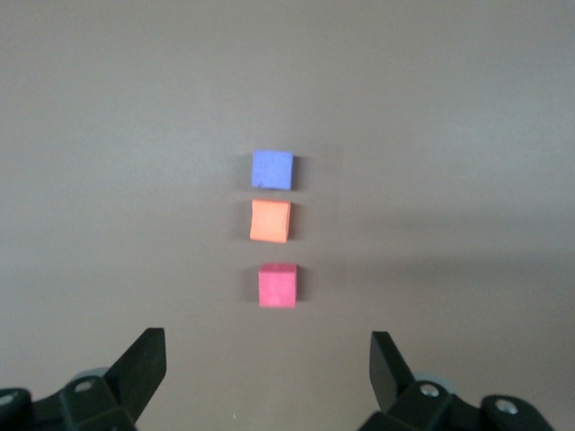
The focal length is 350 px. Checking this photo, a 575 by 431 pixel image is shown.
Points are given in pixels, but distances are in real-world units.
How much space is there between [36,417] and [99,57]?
2.167 ft

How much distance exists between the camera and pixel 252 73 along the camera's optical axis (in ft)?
1.943

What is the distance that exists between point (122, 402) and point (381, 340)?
0.098 m

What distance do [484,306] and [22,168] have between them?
0.875m

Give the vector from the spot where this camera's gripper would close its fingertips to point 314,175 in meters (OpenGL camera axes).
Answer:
(0.052, 0.139, -0.443)

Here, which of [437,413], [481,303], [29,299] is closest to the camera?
[437,413]

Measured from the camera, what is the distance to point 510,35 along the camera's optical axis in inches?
22.22

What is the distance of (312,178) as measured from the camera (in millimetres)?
608

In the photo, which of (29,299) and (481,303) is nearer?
(481,303)

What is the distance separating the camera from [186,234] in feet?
2.072

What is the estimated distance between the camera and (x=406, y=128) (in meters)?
0.590

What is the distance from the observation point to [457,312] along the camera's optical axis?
2.040 feet

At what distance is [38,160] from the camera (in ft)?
2.063

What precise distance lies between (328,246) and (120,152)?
0.407 meters

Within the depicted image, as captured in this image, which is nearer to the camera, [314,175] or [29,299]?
[314,175]

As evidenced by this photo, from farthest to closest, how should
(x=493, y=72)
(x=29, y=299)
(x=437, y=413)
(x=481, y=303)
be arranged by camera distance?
(x=29, y=299)
(x=481, y=303)
(x=493, y=72)
(x=437, y=413)

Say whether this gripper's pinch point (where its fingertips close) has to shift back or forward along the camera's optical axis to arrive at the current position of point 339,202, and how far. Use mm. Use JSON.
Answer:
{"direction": "forward", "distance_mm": 446}

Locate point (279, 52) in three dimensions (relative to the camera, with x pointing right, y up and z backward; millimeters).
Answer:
(-18, 282, -586)

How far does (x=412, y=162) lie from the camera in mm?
596

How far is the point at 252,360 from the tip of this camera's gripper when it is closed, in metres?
0.532

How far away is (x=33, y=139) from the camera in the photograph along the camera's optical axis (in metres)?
0.625

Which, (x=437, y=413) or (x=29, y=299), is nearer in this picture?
(x=437, y=413)

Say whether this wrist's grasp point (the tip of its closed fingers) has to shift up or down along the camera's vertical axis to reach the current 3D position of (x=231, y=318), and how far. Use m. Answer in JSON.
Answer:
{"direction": "down", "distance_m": 0.121}

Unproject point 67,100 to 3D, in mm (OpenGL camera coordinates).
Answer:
(-396, 212, -614)

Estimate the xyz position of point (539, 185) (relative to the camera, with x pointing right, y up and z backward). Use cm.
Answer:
(42.6, 5.8, -58.9)

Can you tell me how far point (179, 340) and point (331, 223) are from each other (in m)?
0.362

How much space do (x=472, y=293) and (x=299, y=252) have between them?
316mm
